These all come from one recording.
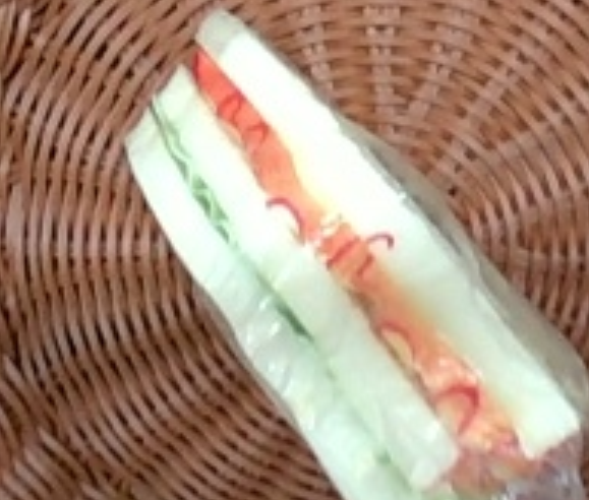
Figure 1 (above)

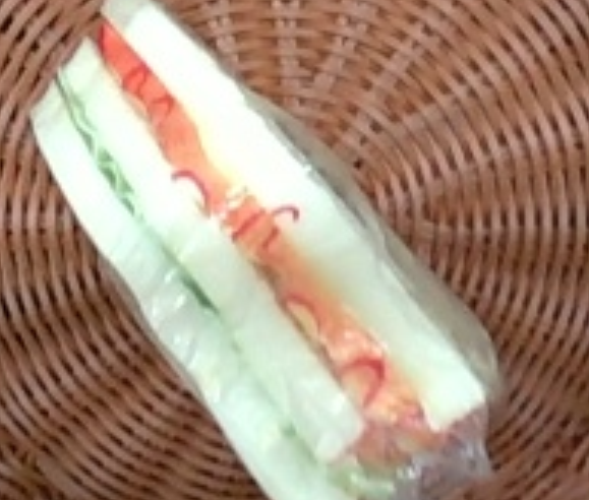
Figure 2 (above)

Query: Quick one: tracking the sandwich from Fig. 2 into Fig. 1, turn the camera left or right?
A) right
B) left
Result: A
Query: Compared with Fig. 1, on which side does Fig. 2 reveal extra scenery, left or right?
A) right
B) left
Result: A
